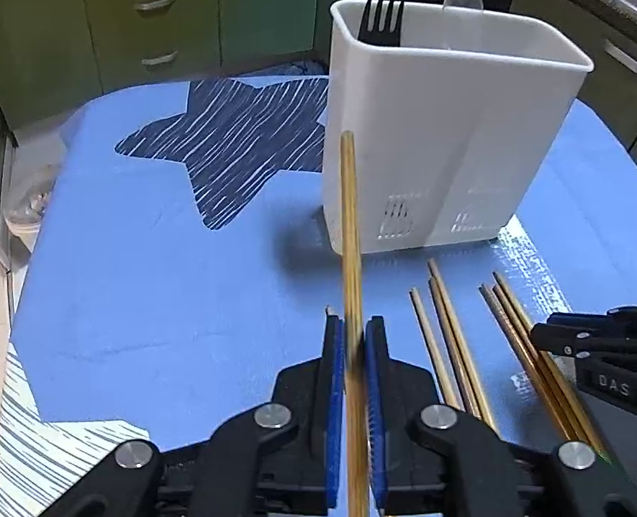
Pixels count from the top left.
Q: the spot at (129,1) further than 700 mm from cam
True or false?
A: True.
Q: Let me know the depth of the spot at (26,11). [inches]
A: It's about 40.1 in away.
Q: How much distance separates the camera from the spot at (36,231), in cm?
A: Approximately 95.7 cm.
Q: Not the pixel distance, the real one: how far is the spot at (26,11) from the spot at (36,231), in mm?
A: 741 mm
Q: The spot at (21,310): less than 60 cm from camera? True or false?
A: True.
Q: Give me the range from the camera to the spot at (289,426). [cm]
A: Depth: 8.0 cm.
